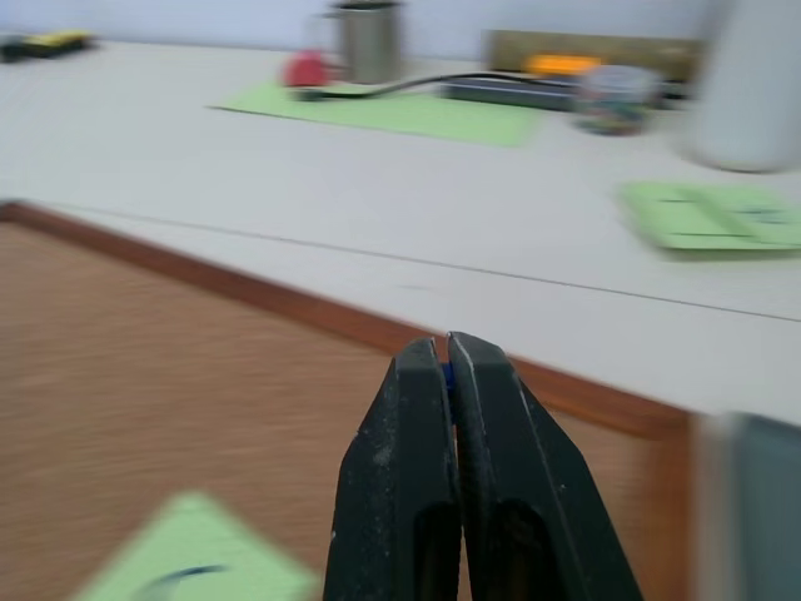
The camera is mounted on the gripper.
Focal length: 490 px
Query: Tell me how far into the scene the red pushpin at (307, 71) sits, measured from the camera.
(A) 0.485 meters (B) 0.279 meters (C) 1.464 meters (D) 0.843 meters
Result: (A)
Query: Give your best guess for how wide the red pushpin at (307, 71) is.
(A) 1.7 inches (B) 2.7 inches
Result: (A)
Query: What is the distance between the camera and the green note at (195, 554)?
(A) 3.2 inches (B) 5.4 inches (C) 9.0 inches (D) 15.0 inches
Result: (B)
